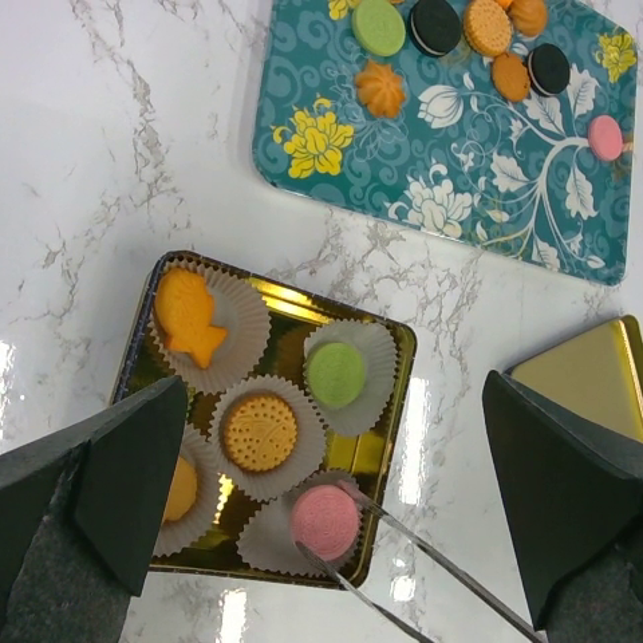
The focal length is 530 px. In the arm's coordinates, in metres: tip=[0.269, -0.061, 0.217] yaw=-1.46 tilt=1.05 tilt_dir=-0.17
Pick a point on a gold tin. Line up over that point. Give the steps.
Gold tin: pixel (298, 311)
Spot straight below the gripper: (203, 384)
Error right in the picture ≈ 0.058 m
Error up in the picture ≈ 0.047 m
Picture right, in the arm's axes = (cos(yaw), sin(yaw)) = (cos(-1.46), sin(-1.46)) = (0.111, -0.994)
Picture up, in the arm's axes = (-sin(yaw), cos(yaw)) = (0.994, 0.111)
Move = error right · picture right + error up · picture up = 0.058 · (0.111, -0.994) + 0.047 · (0.994, 0.111) = (0.053, -0.052) m
Target = tip + move = (0.269, -0.061) + (0.053, -0.052) = (0.322, -0.113) m
Length of the move = √(0.053² + (-0.052)²) = 0.074 m
Lined up before the move (within 0.02 m)? 0.074 ≥ 0.02, so no
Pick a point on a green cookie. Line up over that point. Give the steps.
Green cookie: pixel (334, 365)
Spot straight below the gripper: (203, 384)
Error right in the picture ≈ 0.092 m
Error up in the picture ≈ 0.013 m
Picture right, in the arm's axes = (cos(yaw), sin(yaw)) = (cos(-1.46), sin(-1.46)) = (0.111, -0.994)
Picture up, in the arm's axes = (-sin(yaw), cos(yaw)) = (0.994, 0.111)
Move = error right · picture right + error up · picture up = 0.092 · (0.111, -0.994) + 0.013 · (0.994, 0.111) = (0.023, -0.090) m
Target = tip + move = (0.269, -0.061) + (0.023, -0.090) = (0.292, -0.151) m
Length of the move = √(0.023² + (-0.090)²) = 0.093 m
Lined up before the move (within 0.02 m)? 0.093 ≥ 0.02, so no
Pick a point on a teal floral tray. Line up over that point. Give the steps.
Teal floral tray: pixel (473, 168)
Spot straight below the gripper: (203, 384)
Error right in the picture ≈ 0.223 m
Error up in the picture ≈ 0.178 m
Picture right, in the arm's axes = (cos(yaw), sin(yaw)) = (cos(-1.46), sin(-1.46)) = (0.111, -0.994)
Picture up, in the arm's axes = (-sin(yaw), cos(yaw)) = (0.994, 0.111)
Move = error right · picture right + error up · picture up = 0.223 · (0.111, -0.994) + 0.178 · (0.994, 0.111) = (0.202, -0.202) m
Target = tip + move = (0.269, -0.061) + (0.202, -0.202) = (0.471, -0.263) m
Length of the move = √(0.202² + (-0.202)²) = 0.286 m
Lined up before the move (within 0.02 m)? 0.286 ≥ 0.02, so no
